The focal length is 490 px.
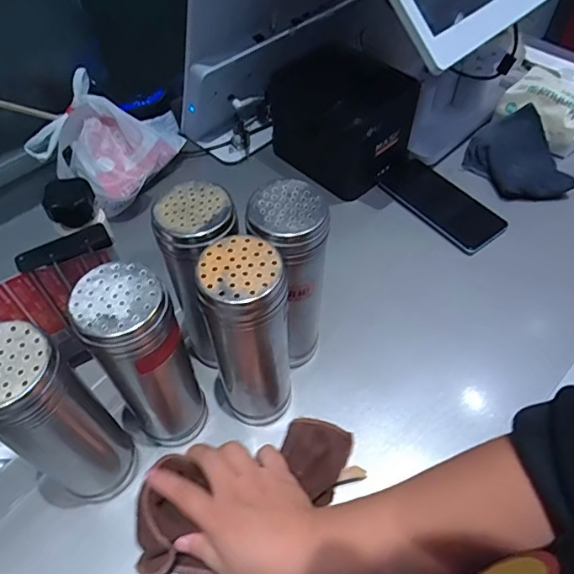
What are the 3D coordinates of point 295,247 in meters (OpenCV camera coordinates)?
(0.006, -0.029, 0.356)

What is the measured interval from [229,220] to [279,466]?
210mm

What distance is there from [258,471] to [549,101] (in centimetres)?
61.4

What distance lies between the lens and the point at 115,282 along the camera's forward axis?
0.32m

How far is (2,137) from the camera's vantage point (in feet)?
2.29

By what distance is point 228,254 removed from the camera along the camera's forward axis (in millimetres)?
335

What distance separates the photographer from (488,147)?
0.66m

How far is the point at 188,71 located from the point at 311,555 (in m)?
0.55

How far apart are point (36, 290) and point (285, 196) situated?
0.24 meters

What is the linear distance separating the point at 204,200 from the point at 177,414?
188 millimetres

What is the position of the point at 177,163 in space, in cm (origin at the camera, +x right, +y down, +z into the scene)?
(-15.8, -17.7, 70.1)

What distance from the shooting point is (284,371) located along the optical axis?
44.2 cm

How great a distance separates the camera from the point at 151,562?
15.11 inches

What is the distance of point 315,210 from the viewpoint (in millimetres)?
359

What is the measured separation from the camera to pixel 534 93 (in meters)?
0.67

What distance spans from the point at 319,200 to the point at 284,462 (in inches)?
8.72

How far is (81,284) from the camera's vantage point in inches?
12.64

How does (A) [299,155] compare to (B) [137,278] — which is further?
(A) [299,155]

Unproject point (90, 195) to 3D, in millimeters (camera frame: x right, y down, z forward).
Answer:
(-174, -81, 432)

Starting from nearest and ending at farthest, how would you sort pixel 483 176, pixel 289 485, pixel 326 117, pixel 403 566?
pixel 403 566, pixel 289 485, pixel 326 117, pixel 483 176

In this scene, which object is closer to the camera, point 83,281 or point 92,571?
point 83,281

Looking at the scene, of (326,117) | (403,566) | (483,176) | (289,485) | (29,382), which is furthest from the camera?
(483,176)

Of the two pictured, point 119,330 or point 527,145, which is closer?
point 119,330
